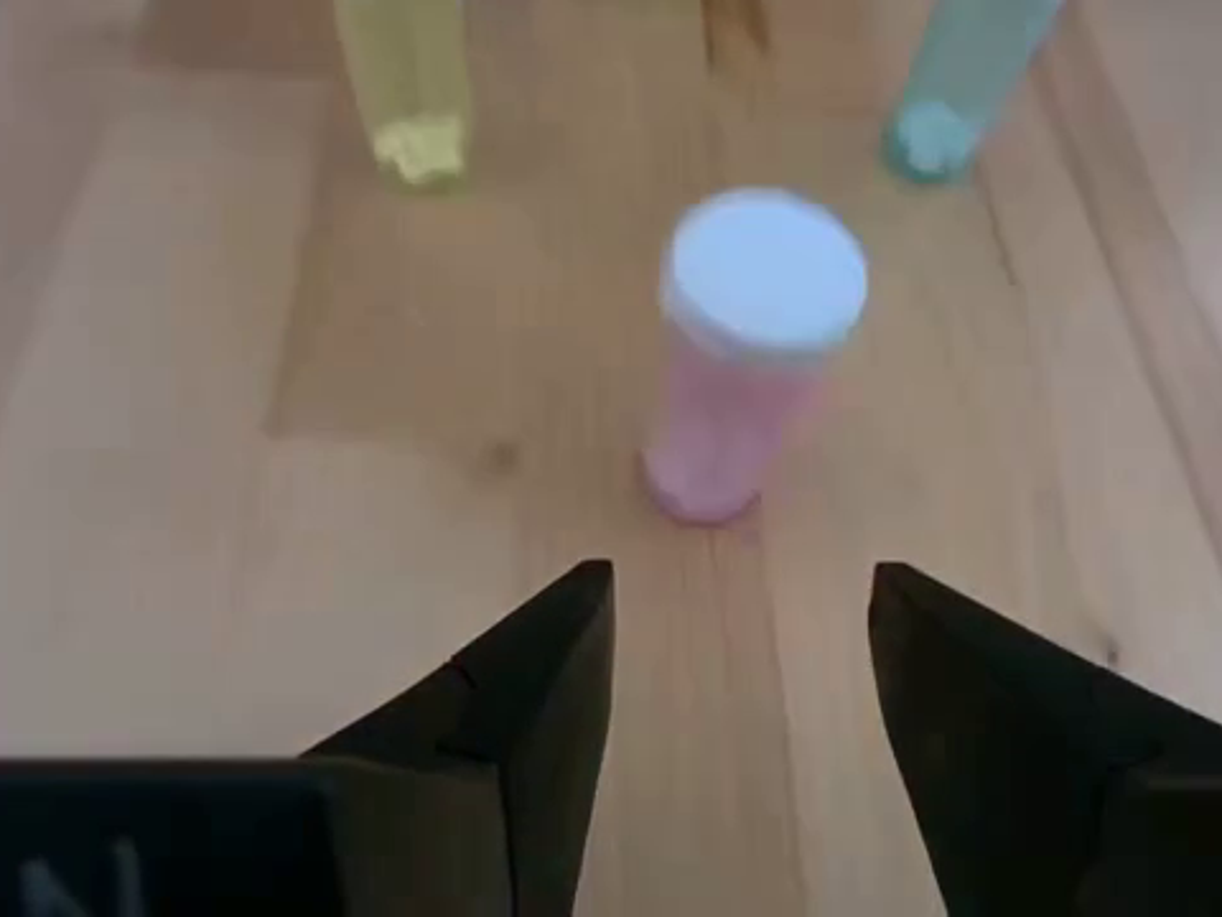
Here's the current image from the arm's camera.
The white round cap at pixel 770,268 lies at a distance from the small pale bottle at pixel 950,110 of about 11.2 centimetres.
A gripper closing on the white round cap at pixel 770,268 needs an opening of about 2.6 centimetres.
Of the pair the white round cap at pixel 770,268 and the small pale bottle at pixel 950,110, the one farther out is the small pale bottle.
